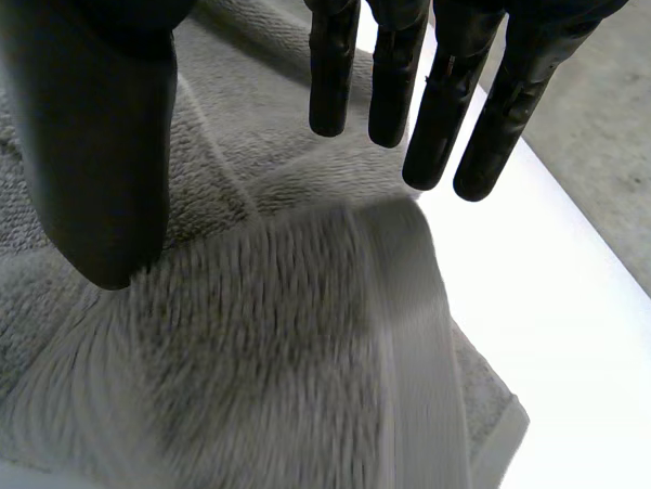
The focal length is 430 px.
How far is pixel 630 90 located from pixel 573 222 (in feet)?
0.624

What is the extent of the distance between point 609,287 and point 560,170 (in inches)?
7.98

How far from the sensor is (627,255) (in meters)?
0.583

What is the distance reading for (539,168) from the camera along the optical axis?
0.623 metres

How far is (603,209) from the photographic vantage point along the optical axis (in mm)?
599

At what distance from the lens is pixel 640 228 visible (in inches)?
22.48

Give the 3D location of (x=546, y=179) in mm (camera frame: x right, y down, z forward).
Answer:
(316, -93, 609)

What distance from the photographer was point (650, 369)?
451 millimetres

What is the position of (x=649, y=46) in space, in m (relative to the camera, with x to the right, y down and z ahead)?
(0.417, -0.255, 0.547)

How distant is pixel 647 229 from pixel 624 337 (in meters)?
0.191

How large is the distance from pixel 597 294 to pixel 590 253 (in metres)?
0.081

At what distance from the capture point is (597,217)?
606 millimetres

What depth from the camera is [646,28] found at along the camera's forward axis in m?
0.548

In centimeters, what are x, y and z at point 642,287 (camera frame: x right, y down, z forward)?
(42.9, 5.9, 57.4)

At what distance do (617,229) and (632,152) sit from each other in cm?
10.5

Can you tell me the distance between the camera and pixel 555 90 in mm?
628

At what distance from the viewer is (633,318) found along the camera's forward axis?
499mm

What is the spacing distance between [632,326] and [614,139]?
0.261 metres
